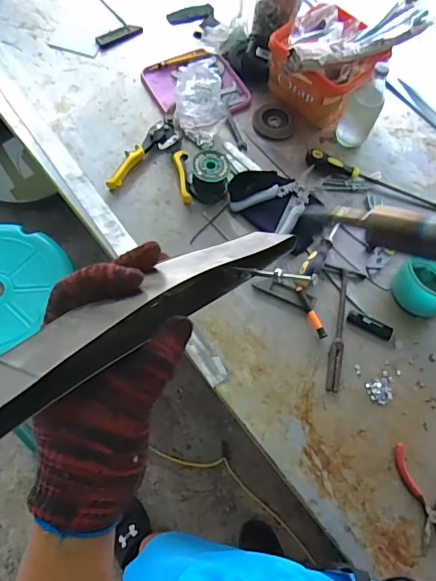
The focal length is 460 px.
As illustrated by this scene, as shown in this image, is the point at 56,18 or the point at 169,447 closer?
the point at 56,18

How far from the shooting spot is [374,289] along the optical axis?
2.738 ft

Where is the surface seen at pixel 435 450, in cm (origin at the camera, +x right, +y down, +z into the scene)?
(34.2, 25.3, 72.9)

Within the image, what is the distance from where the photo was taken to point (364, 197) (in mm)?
911

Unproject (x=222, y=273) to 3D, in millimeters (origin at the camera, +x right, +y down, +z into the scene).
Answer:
(3, -13, 360)

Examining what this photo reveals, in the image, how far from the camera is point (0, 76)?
0.966 meters

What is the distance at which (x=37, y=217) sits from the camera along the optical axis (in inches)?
70.00

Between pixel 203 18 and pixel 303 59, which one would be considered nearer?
pixel 303 59

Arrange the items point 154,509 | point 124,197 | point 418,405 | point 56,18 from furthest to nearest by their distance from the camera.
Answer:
point 154,509 → point 56,18 → point 124,197 → point 418,405

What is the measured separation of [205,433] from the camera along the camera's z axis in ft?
4.688

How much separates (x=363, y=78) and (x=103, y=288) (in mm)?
780

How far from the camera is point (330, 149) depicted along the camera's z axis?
949mm

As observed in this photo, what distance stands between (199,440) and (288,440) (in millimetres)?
766

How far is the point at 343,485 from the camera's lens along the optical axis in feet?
2.290

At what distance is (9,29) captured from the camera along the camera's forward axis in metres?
1.026

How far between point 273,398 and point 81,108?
2.272 ft

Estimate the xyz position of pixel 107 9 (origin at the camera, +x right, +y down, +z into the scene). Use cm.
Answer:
(-25.5, -64.6, 106.4)

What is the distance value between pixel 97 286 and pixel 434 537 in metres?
0.666

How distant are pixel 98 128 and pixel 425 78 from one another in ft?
2.521

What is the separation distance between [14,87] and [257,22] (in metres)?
0.529

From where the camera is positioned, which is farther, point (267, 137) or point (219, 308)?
point (267, 137)

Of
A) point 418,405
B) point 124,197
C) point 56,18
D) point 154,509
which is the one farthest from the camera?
point 154,509

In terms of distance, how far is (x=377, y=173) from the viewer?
92.2 cm
